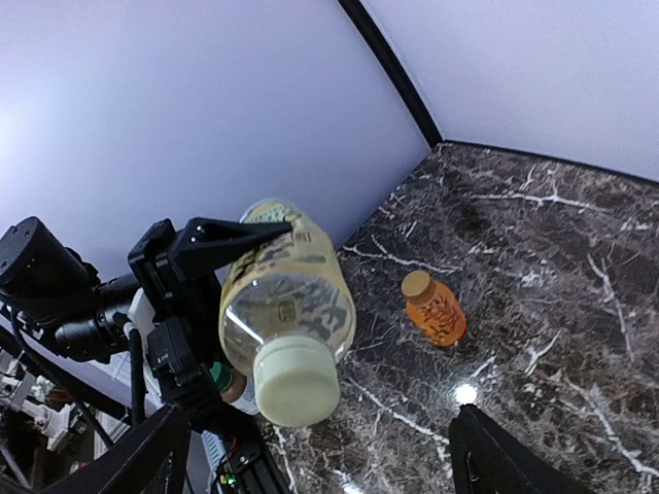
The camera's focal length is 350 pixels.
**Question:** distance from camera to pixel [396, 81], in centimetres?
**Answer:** It's 73.6 centimeters away.

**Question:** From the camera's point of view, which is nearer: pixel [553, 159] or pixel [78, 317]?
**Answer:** pixel [78, 317]

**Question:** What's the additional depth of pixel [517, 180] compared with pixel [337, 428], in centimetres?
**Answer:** By about 9.5 centimeters.

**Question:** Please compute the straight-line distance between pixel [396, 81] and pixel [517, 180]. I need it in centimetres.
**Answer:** Close to 36.0 centimeters.

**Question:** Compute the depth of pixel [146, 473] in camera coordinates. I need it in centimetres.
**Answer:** 6.6 centimeters.

